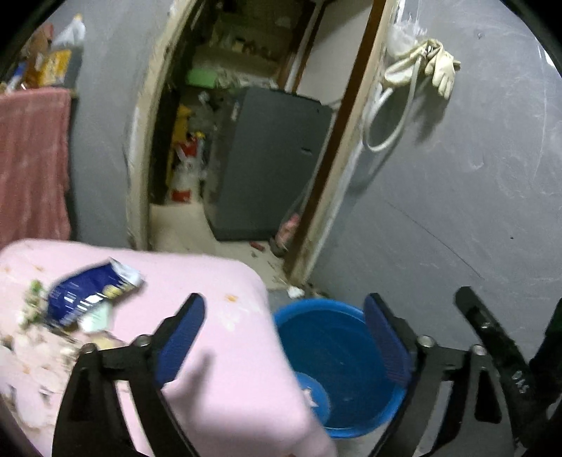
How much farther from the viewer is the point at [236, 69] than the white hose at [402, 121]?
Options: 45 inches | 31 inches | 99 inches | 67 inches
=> 31 inches
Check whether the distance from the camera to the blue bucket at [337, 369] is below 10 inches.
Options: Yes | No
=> No
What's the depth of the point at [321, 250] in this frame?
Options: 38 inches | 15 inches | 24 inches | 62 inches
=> 38 inches
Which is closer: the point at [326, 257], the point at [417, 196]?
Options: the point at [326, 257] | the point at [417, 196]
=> the point at [417, 196]
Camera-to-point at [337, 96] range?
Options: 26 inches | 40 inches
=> 40 inches
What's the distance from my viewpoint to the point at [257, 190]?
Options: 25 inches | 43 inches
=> 43 inches
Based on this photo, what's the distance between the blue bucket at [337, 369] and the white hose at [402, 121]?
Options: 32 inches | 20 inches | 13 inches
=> 32 inches
